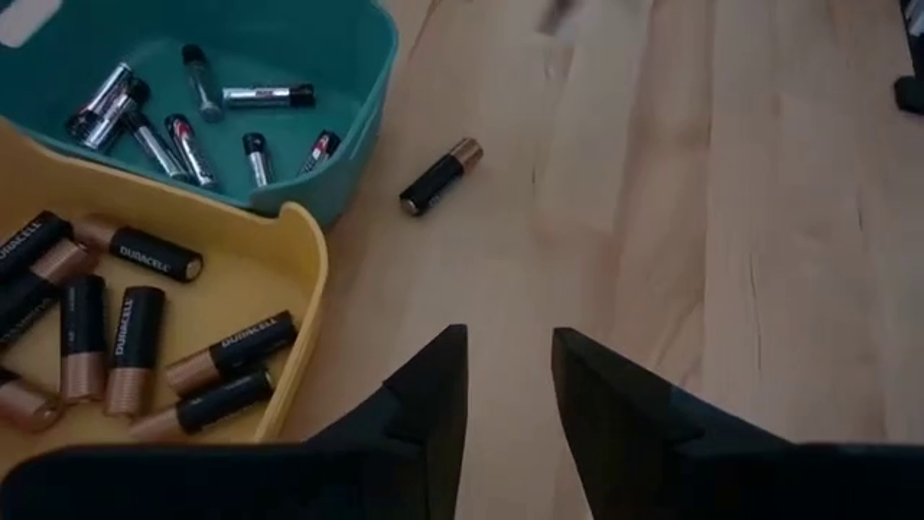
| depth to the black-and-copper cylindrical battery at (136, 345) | 17 cm. |
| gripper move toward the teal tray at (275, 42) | 11 cm to the left, 8 cm up, 16 cm forward. |
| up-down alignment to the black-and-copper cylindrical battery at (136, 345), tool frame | 3 cm down. |
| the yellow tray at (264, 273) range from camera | 20 cm. |
